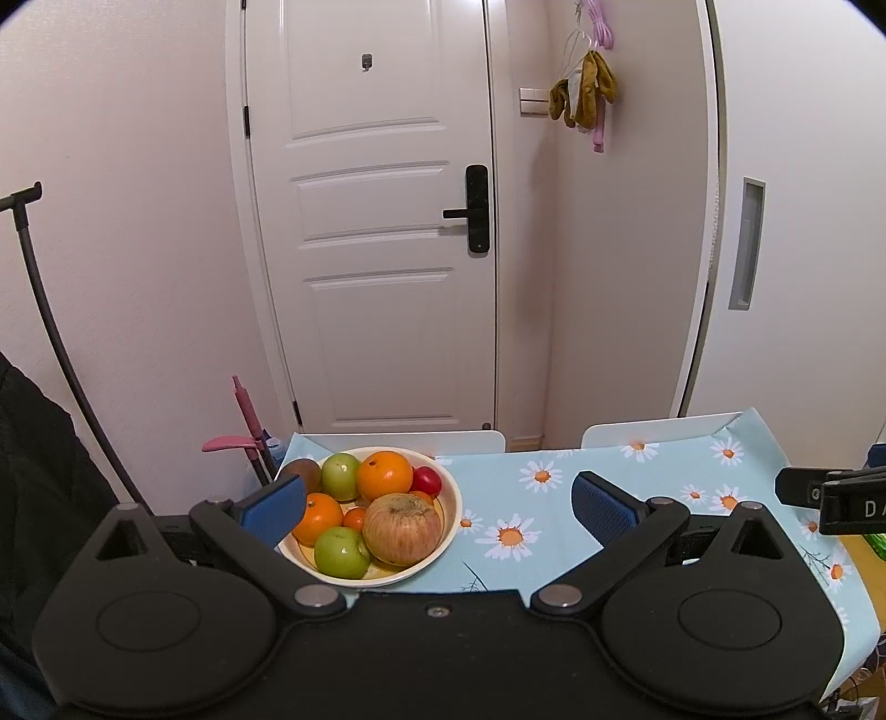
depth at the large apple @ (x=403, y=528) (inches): 13.4
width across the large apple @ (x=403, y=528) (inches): 2.8
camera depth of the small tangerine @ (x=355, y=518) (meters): 0.390
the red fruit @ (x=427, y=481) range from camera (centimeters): 44.0
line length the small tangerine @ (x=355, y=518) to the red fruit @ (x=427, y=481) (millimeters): 91
